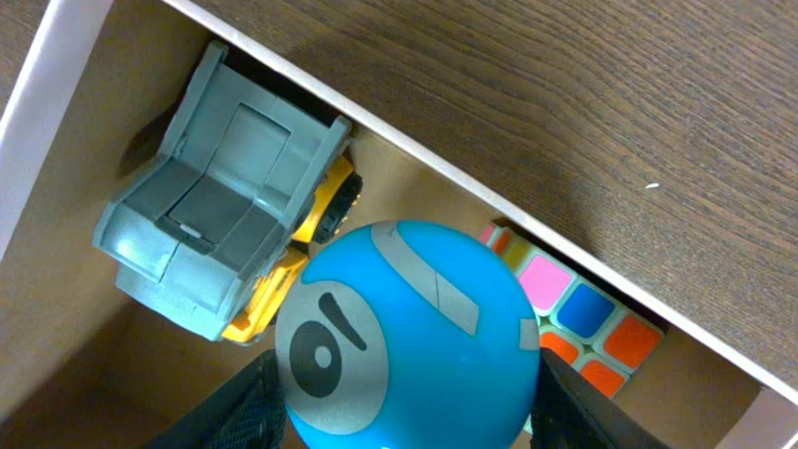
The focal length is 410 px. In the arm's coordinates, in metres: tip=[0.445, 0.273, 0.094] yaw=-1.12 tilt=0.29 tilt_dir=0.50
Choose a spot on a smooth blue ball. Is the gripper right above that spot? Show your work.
Smooth blue ball: at (412, 311)
Where the gripper would land: (394, 371)
Gap right in the image: about 0.003 m
Gap up in the image: about 0.022 m
Image right, in the arm's axes = (cos(yaw), sin(yaw)) = (cos(-1.12), sin(-1.12)) = (0.436, -0.900)
Image up, in the arm's axes = (-sin(yaw), cos(yaw)) = (0.900, 0.436)
Move = gap right * image right + gap up * image up = 0.003 * (0.436, -0.900) + 0.022 * (0.900, 0.436) = (0.021, 0.007) m
Goal = tip + move = (0.445, 0.273) + (0.021, 0.007) = (0.466, 0.280) m
Length of the move = sqrt(0.021^2 + 0.007^2) = 0.022 m
Lined up (within 0.02 m)? 0.022 >= 0.02, so no
